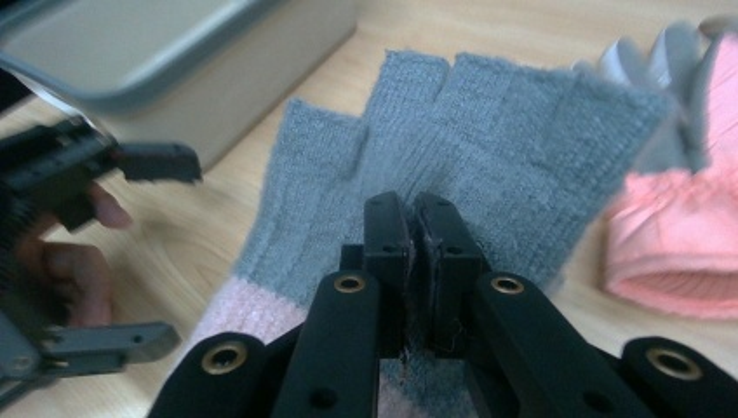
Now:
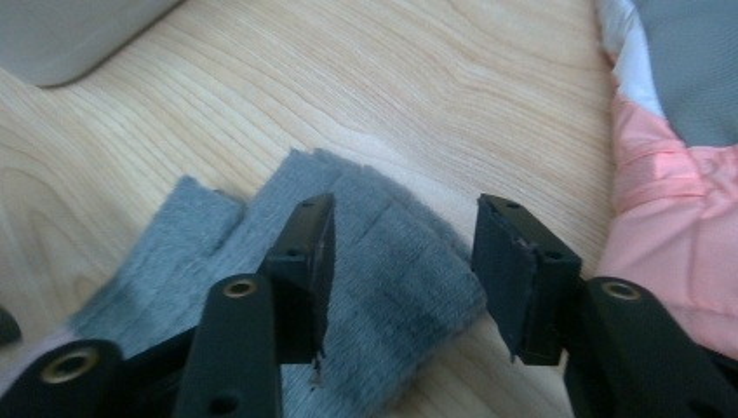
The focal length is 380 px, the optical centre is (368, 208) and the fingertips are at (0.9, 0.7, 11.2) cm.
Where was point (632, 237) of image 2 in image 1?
[622, 227]
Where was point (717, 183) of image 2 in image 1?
[661, 191]
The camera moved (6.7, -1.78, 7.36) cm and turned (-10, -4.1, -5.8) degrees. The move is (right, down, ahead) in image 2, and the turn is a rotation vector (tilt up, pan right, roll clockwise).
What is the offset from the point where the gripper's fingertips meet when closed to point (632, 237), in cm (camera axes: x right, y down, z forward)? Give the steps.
Same point in image 1: (622, 227)
Lens distortion: small
With the camera's turn undone = (622, 227) rotated by (10, 4.1, 5.8) degrees = (664, 188)
Shift in y = 188 - 237 = -49 px
Pixels from centre = 188 - 208 = -20 px
Depth = (focal length * move down - pixels from centre * move ahead) / shift = (380 * (-1.78) - (-20) * 7.36) / (-49) = (-676.4 - (-147.2)) / (-49) = -529.2 / (-49) = 10.8 cm
Right of the camera = (x - centre x) * depth / focal length = (632 - 368) * 10.8 / 380 = 7.5 cm
Down from the camera = (y - centre y) * depth / focal length = (237 - 208) * 10.8 / 380 = 0.8 cm
Offset = (right, down, depth) - fingertips = (7.5, 0.8, 10.8) - (0.9, 0.7, 11.2) = (6.6, 0.1, -0.4) cm
Between the fingers? no
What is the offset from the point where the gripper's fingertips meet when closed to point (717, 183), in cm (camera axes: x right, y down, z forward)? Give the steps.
Same point in image 1: (661, 191)
Lens distortion: small
With the camera's turn undone = (661, 191) rotated by (10, 4.1, 5.8) degrees = (716, 154)
Shift in y = 154 - 183 = -29 px
Pixels from centre = 154 - 208 = -54 px
Depth = (focal length * move down - pixels from centre * move ahead) / shift = (380 * (-1.78) - (-54) * 7.36) / (-29) = (-676.4 - (-397.44)) / (-29) = -278.96 / (-29) = 9.6 cm
Right of the camera: about 9.0 cm
Down from the camera: about -0.6 cm
Offset = (right, down, depth) - fingertips = (9.0, -0.6, 9.6) - (0.9, 0.7, 11.2) = (8.1, -1.3, -1.6) cm
Between the fingers? no
